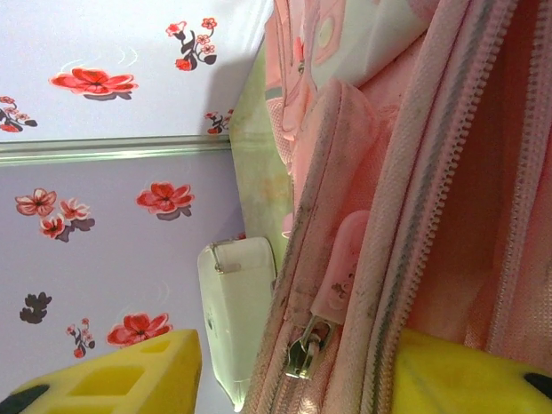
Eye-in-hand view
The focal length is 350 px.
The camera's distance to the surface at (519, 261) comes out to 0.090 meters.
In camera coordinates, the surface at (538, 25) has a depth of 0.077 meters.
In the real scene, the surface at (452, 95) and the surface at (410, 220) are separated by 0.027 meters, point to point.
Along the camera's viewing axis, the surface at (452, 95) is 0.070 meters out.
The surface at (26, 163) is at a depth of 0.679 meters.
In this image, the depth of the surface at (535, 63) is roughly 0.079 meters.
